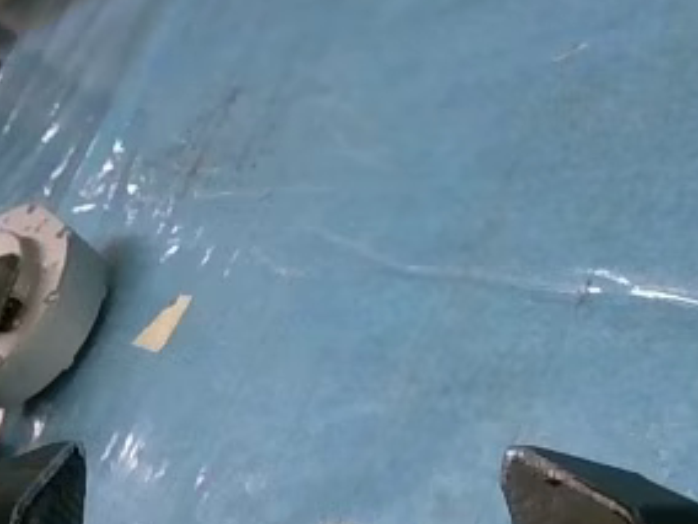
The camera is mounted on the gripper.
- Estimate how far from the lens the surface at (350, 370) is. In centimetres, please. Leave out the unit.
= 26.2
- How far does the camera sit from the surface at (640, 195)? In centimetres, please. Leave out the unit.
= 22.2
- Which one is closer up, the surface at (50, 163) or the surface at (23, 62)?
= surface at (50, 163)
- Please compute the straight-line distance between the surface at (672, 222) and the surface at (350, 370). In centimetres, please. Leave out the unit.
= 8.9
- Depth estimate for the surface at (672, 222), please. In centimetres, please. Leave out the unit.
= 21.1
- What's the distance from my viewpoint to the surface at (195, 485)? In centimetres, please. Leave out the unit.
= 28.8
